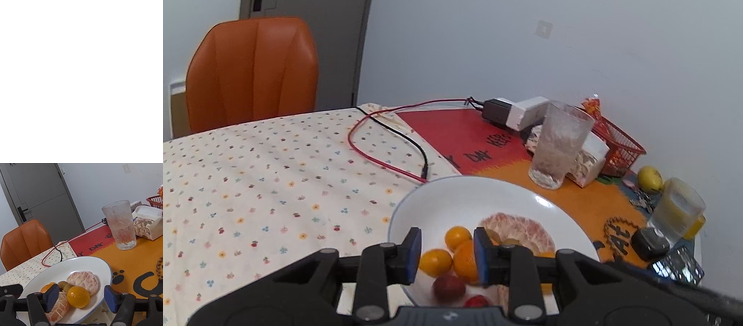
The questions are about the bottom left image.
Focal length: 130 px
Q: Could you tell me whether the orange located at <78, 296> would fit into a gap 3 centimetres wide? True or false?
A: False.
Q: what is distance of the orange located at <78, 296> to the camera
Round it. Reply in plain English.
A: It's 21 centimetres away.
